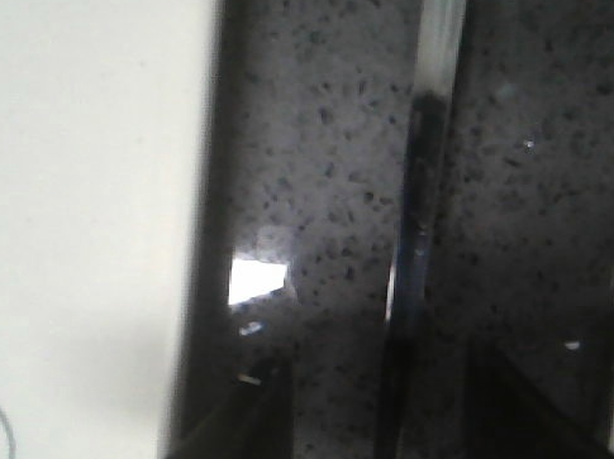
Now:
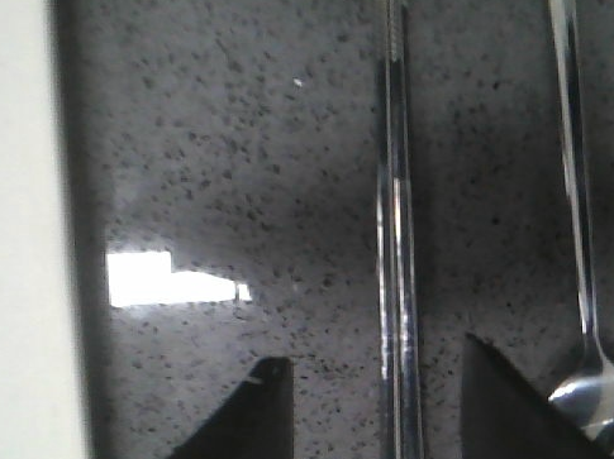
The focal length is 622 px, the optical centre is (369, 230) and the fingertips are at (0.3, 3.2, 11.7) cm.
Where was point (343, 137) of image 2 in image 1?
[577, 229]
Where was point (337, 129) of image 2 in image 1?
[569, 217]
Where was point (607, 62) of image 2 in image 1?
out of view
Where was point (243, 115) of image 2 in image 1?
[444, 178]
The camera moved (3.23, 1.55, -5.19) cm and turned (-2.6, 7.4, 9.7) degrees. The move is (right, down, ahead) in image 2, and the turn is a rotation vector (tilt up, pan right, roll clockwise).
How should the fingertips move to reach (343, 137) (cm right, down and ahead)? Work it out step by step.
Same point in image 1: (577, 229)
Lens distortion: small
Corrected for the turn = (577, 229) rotated by (2.6, -7.4, -9.7) degrees = (486, 174)
Parallax in x = 486 - 343 = 143 px
Pixels from centre = 486 - 369 = 117 px
Depth = (focal length · move right - pixels from centre · move ahead) / parallax = (622 · 3.23 - 117 · (-5.19)) / 143 = (2009.06 - (-607.23)) / 143 = 2616.29 / 143 = 18.3 cm
Right of the camera = (x - centre x) · depth / focal length = (343 - 369) · 18.3 / 622 = -0.8 cm
Down from the camera = (y - centre y) · depth / focal length = (137 - 230) · 18.3 / 622 = -2.7 cm
From the fingertips = (right, down, depth) - fingertips = (-0.8, -2.7, 18.3) - (0.3, 3.2, 11.7) = (-1.1, -5.9, 6.6) cm
Between the fingers? no
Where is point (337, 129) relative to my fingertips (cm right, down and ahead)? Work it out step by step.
Same point in image 1: (569, 217)
Lens distortion: small
Corrected for the turn = (569, 217) rotated by (2.6, -7.4, -9.7) degrees = (477, 164)
Parallax in x = 477 - 337 = 140 px
Pixels from centre = 477 - 369 = 108 px
Depth = (focal length · move right - pixels from centre · move ahead) / parallax = (622 · 3.23 - 108 · (-5.19)) / 140 = (2009.06 - (-560.52)) / 140 = 2569.58 / 140 = 18.4 cm
Right of the camera = (x - centre x) · depth / focal length = (337 - 369) · 18.4 / 622 = -0.9 cm
Down from the camera = (y - centre y) · depth / focal length = (129 - 230) · 18.4 / 622 = -3.0 cm
From the fingertips = (right, down, depth) - fingertips = (-0.9, -3.0, 18.4) - (0.3, 3.2, 11.7) = (-1.2, -6.2, 6.7) cm
Between the fingers? no
